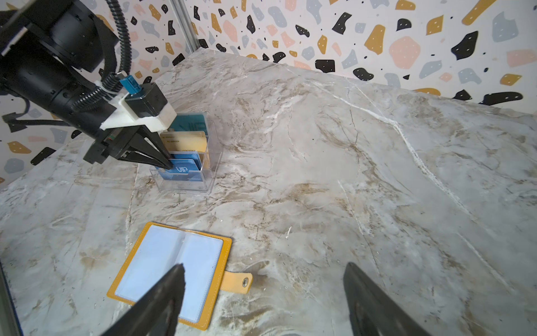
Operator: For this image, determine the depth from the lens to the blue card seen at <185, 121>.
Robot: It's 35.6 centimetres away.
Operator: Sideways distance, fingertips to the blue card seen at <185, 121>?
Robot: Estimate: 14.6 centimetres to the left.
